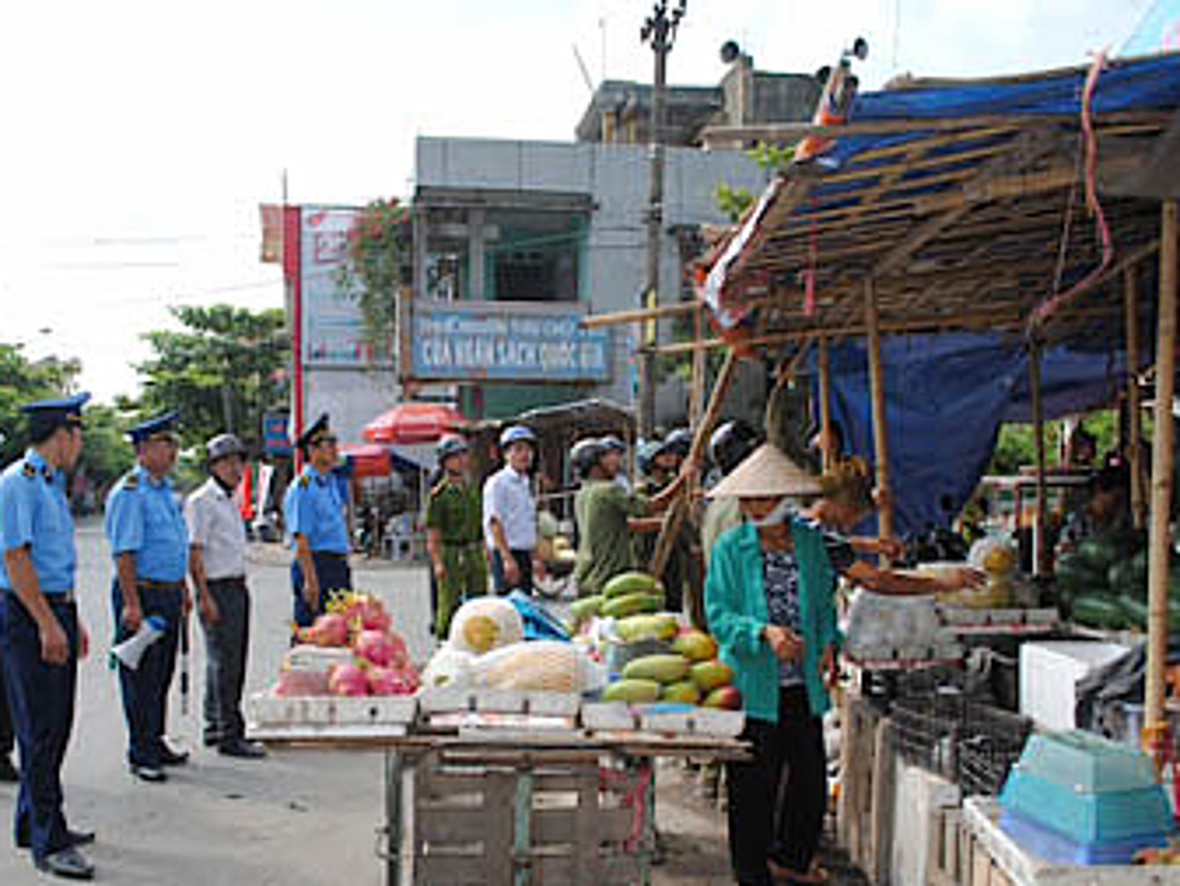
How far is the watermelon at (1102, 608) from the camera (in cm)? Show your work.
Edges: (1070, 610), (1122, 610)
Physical size: about 23.1 cm
Size in pixels = 1122 - 1070 = 52 px
Focal length: about 1110 px
Distance from the camera = focal length * physical size / size in pixels = 1110 * 23.1 / 52 = 493.1 cm
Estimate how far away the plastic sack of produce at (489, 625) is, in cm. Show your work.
Edges: (449, 627), (523, 627)
Physical size: about 29.5 cm
Size in pixels = 523 - 449 = 74 px
Distance from the camera = focal length * physical size / size in pixels = 1110 * 29.5 / 74 = 442.5 cm
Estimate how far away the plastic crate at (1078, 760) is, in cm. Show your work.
Edges: (1025, 743), (1157, 783)
Physical size: about 37.1 cm
Size in pixels = sqrt((1157 - 1025)^2 + (783 - 743)^2) = 138 px
Distance from the camera = focal length * physical size / size in pixels = 1110 * 37.1 / 138 = 298.4 cm
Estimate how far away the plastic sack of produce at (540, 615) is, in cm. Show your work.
Edges: (511, 592), (567, 641)
Physical size: about 32.3 cm
Size in pixels = sqrt((567 - 511)^2 + (641 - 592)^2) = 74 px
Distance from the camera = focal length * physical size / size in pixels = 1110 * 32.3 / 74 = 484.5 cm
